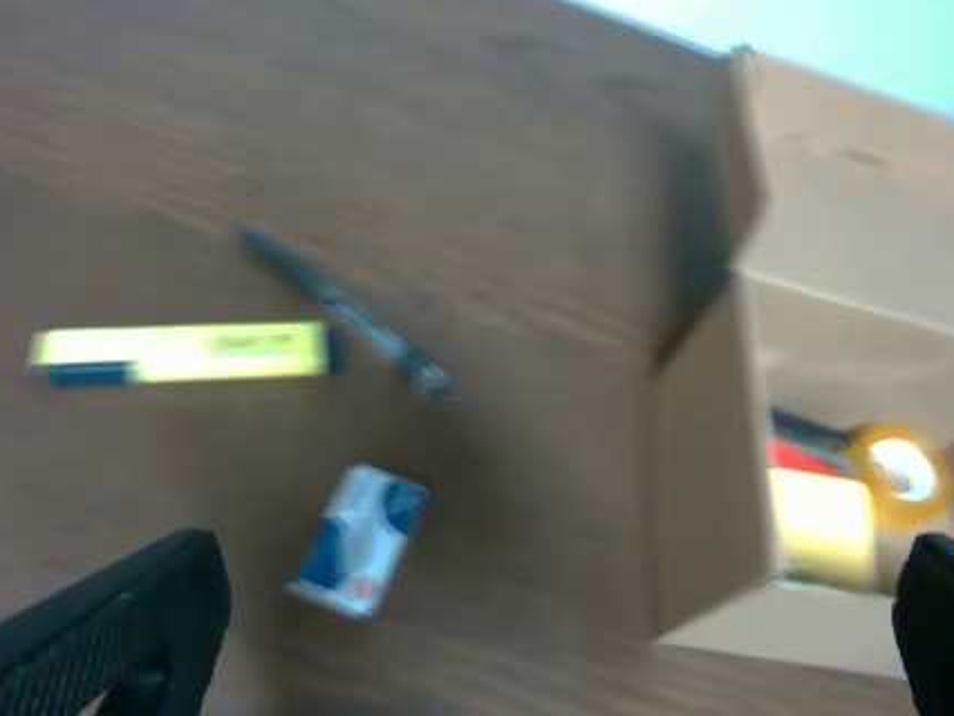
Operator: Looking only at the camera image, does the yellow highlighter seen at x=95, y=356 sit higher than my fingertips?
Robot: Yes
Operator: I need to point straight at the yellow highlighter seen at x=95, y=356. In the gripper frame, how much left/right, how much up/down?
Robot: Left by 18.8 centimetres, down by 7.4 centimetres
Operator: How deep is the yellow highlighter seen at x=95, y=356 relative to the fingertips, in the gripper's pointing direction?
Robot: 18.6 centimetres
